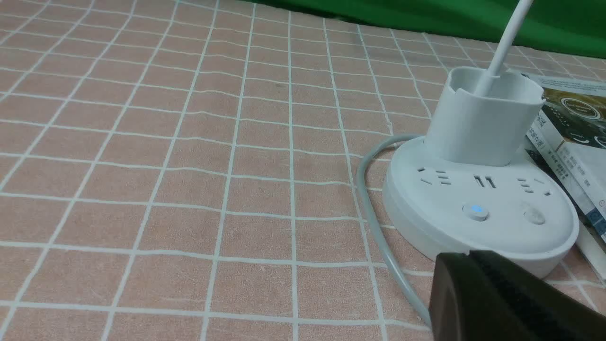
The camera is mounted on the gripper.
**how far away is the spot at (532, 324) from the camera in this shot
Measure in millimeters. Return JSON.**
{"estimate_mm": 87}

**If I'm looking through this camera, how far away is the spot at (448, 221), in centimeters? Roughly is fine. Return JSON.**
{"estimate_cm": 28}

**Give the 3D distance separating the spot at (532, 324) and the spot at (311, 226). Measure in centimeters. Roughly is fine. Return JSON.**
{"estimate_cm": 22}

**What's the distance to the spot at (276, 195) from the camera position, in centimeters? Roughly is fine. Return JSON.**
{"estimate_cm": 32}

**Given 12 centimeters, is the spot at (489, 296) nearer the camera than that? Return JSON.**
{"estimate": true}

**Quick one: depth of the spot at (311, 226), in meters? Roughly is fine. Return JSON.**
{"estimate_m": 0.30}

